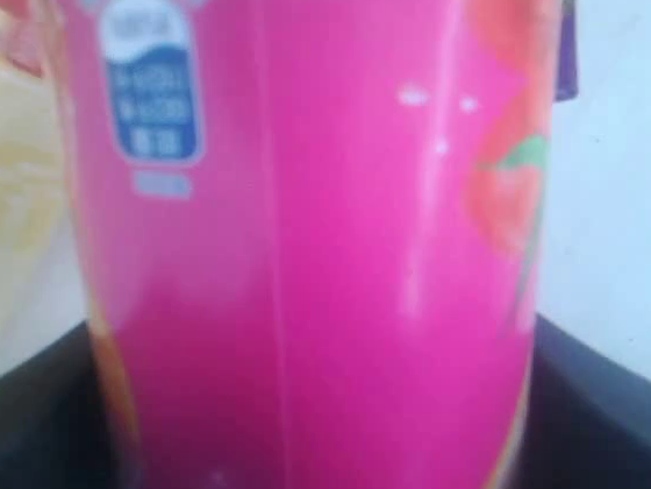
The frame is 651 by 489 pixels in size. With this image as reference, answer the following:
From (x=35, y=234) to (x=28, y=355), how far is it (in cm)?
4.4

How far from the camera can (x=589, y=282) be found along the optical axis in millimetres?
210

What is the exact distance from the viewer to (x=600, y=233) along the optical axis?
0.208 meters

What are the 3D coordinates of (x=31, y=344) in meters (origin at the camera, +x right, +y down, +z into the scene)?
(-0.106, 0.036, 0.206)

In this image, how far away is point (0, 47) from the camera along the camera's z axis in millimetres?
186

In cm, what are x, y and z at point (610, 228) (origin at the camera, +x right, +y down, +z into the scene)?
(10.1, -0.6, 20.8)

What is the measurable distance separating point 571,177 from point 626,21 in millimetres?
55

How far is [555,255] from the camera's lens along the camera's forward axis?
0.684 feet

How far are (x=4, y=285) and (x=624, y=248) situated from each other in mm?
221

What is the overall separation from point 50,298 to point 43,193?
0.037m

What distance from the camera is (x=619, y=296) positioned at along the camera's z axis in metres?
0.212

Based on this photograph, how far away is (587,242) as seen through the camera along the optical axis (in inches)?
8.19

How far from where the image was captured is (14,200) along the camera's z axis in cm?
19.7

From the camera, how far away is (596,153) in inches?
8.02

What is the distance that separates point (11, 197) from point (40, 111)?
3.2 cm

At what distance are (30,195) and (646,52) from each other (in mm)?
218

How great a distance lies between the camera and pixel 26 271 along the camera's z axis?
0.202 meters

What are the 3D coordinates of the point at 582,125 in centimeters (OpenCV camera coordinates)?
(8.9, -4.2, 20.2)
